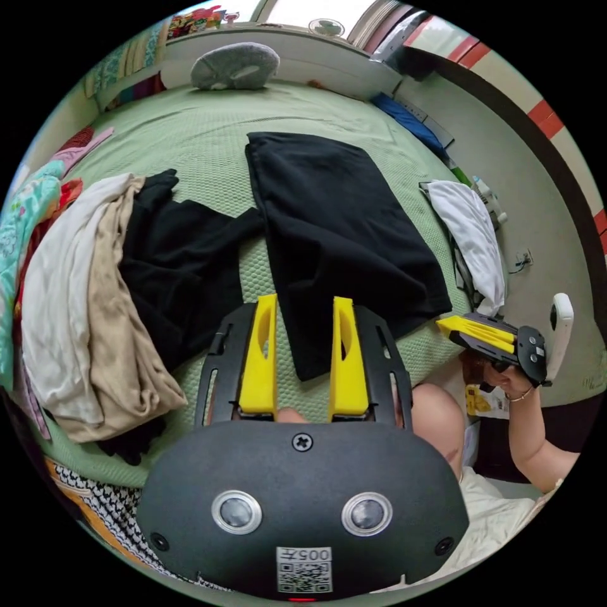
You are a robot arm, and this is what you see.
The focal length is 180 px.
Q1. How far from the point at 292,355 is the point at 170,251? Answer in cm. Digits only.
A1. 20.0

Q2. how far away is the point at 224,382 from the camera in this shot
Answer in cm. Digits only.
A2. 6.9

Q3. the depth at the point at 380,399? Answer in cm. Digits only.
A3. 6.6

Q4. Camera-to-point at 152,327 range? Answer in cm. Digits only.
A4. 13.7

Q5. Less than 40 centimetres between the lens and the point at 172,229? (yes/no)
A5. Yes.

